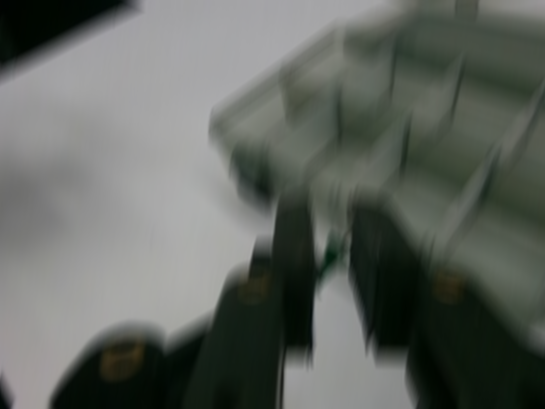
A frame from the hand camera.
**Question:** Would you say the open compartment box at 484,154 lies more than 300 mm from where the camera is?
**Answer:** No.

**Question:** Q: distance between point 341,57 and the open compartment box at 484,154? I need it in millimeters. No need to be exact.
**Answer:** 151 mm.

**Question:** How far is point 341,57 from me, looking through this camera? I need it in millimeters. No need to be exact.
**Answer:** 284 mm.

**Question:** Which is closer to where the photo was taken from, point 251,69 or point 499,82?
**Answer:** Point 499,82.

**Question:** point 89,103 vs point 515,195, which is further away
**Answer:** Point 89,103.

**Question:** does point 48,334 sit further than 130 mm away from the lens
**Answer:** Yes.

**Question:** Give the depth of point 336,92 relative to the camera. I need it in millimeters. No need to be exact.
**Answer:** 219 mm.

